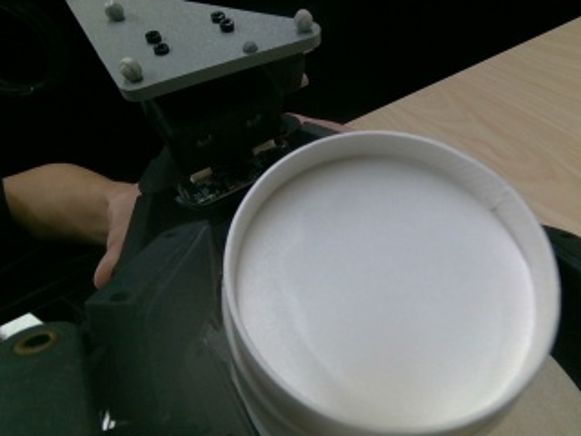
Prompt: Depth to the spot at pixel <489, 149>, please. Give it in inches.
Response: 12.6 inches.

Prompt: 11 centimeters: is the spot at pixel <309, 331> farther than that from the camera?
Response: no

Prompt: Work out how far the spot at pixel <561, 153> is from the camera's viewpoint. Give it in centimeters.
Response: It's 28.0 centimeters away.

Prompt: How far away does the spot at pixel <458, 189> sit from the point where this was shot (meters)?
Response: The camera is 0.077 meters from the spot at pixel <458, 189>.

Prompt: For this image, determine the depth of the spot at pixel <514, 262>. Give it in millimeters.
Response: Roughly 70 millimeters from the viewpoint.

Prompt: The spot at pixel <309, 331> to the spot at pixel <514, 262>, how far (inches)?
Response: Close to 1.6 inches.

